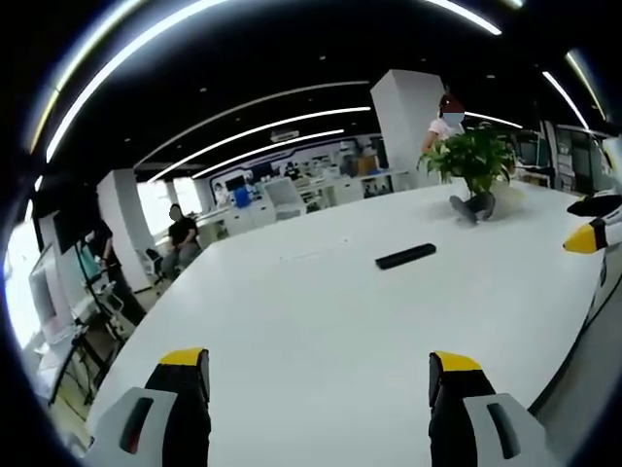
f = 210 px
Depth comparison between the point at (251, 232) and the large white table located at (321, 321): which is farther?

point at (251, 232)

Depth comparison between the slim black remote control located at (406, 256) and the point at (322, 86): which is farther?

point at (322, 86)

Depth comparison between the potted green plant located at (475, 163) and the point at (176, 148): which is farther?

point at (176, 148)

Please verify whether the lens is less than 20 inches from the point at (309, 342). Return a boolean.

True

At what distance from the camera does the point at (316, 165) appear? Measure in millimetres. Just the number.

5020

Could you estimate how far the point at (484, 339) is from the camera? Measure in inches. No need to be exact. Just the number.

7

